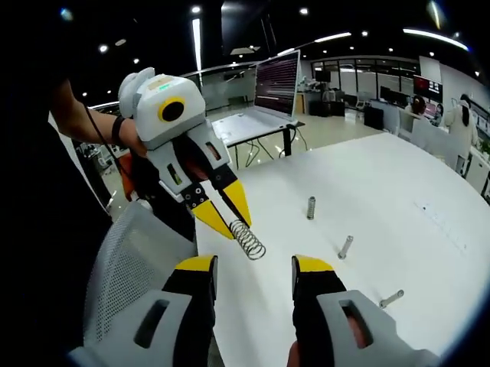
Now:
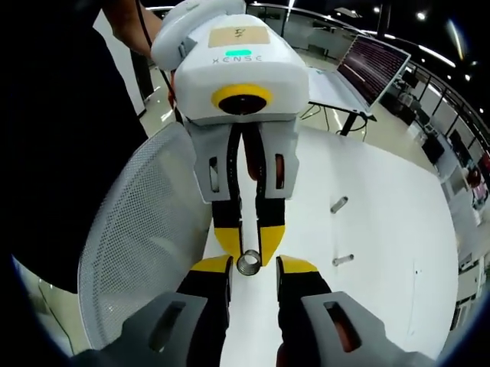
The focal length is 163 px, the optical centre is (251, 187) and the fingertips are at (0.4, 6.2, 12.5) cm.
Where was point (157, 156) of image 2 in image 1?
[126, 236]
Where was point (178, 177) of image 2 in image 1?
[152, 253]
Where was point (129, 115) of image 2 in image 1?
[94, 207]
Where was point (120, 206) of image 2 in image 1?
[106, 286]
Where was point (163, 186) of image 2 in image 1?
[142, 265]
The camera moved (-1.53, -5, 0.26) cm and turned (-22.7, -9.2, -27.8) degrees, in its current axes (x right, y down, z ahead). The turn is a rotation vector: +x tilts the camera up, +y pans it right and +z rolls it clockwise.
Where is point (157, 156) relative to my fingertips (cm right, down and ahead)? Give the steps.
Match in image 1: (126, 236)
Lens distortion: noticeable, but triangulation still works here
With the camera's turn undone = (126, 236) rotated by (22.7, 9.2, 27.8) degrees = (167, 118)
Shift in y = 118 - 156 = -38 px
Pixels from centre = 118 - 187 = -69 px
Depth = (focal length * move down - pixels from centre * move ahead) / shift = (163 * (-5) - (-69) * 0.26) / (-38) = (-815 - (-17.94)) / (-38) = -797.06 / (-38) = 21.0 cm
Right of the camera ≈ -14.0 cm
Down from the camera ≈ -4.6 cm
Offset = (right, down, depth) - fingertips = (-14.0, -4.6, 21.0) - (0.4, 6.2, 12.5) = (-14.4, -10.8, 8.5) cm
Would closing now pinch that exact spot? no
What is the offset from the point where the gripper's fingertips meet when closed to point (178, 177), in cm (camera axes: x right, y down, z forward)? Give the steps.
Match in image 1: (152, 253)
Lens distortion: too large to triangulate
Estimated depth ≈ 26.2 cm
Right of the camera ≈ -12.7 cm
Down from the camera ≈ -1.6 cm
Offset = (right, down, depth) - fingertips = (-12.7, -1.6, 26.2) - (0.4, 6.2, 12.5) = (-13.1, -7.8, 13.7) cm
Would closing now pinch that exact spot? no
